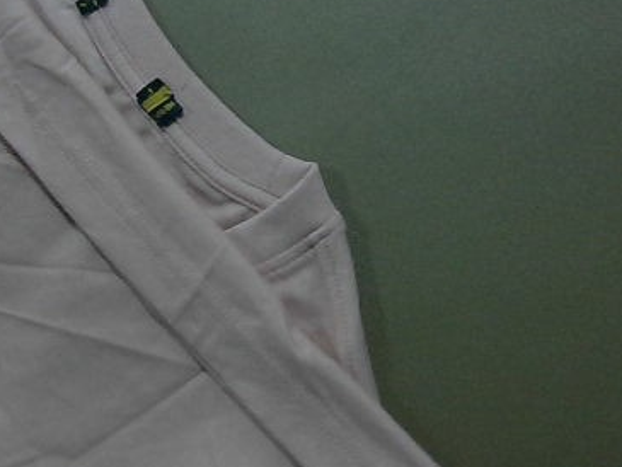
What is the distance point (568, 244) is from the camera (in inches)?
10.65

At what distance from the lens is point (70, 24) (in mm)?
293

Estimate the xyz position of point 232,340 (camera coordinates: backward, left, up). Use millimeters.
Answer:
(-279, 28, -38)

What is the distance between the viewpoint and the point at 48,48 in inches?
11.45

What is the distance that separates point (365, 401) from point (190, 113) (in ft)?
0.39

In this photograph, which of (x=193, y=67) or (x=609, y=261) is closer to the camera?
(x=609, y=261)

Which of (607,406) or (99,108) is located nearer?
(607,406)

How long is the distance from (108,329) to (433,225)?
121mm

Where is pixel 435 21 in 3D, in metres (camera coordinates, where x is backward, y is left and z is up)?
(-0.281, -0.043, 0.075)

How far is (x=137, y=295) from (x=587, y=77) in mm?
172

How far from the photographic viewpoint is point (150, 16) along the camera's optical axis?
0.958 feet

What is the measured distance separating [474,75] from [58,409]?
0.19 m

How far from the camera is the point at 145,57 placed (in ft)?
0.95

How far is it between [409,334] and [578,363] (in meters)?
0.05

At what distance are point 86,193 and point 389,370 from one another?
0.413 feet

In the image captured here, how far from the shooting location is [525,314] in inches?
10.64

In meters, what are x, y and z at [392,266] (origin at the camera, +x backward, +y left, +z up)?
(-0.276, -0.028, -0.011)

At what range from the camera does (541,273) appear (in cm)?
27.1

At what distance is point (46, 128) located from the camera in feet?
0.94

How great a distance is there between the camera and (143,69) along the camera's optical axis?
290 mm
